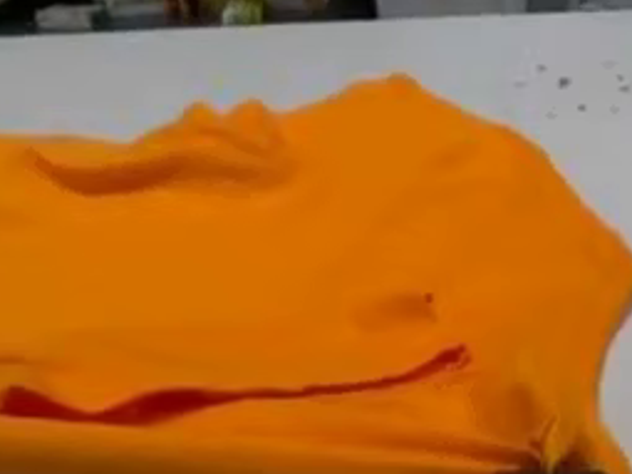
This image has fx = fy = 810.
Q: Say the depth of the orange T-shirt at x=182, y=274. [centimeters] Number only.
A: 38.4
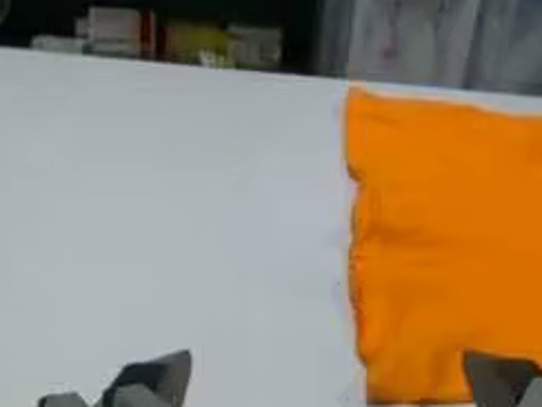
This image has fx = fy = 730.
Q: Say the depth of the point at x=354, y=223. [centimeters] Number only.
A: 48.0
